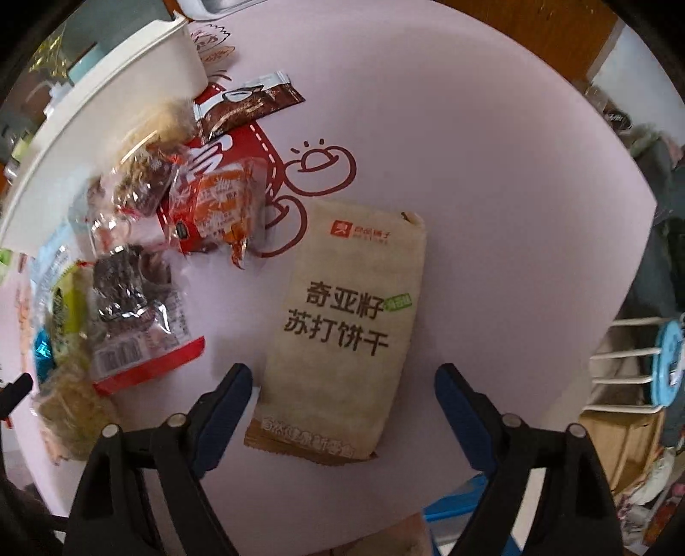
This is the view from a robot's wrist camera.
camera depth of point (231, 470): 11 centimetres
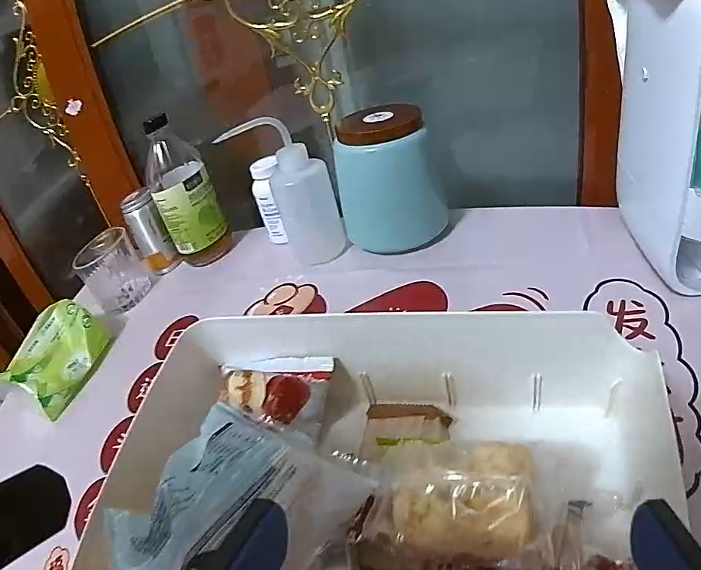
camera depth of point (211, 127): 58 centimetres
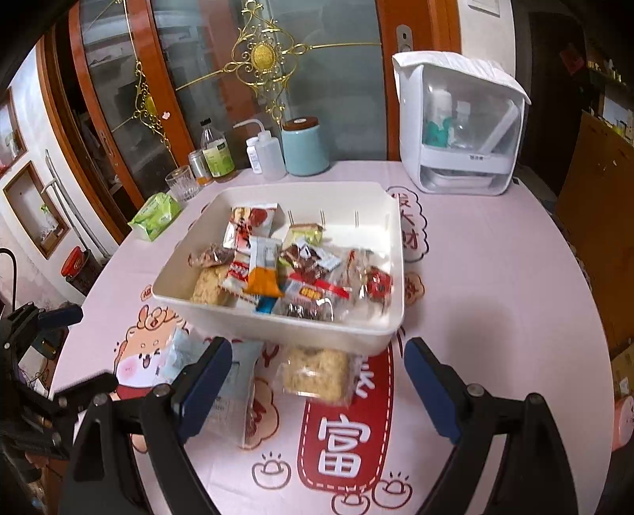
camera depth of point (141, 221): 49 centimetres
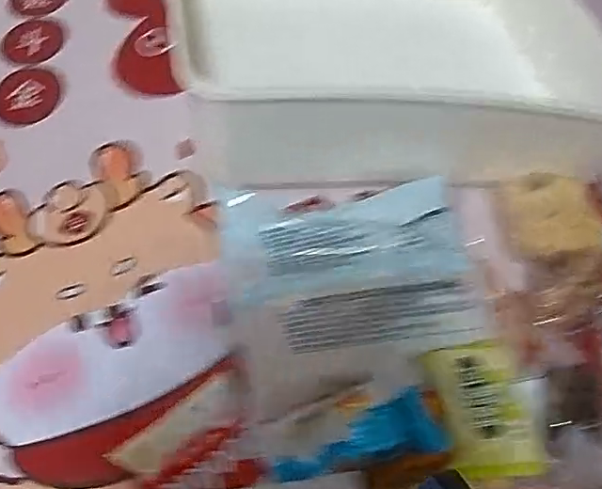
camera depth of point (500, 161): 35 centimetres
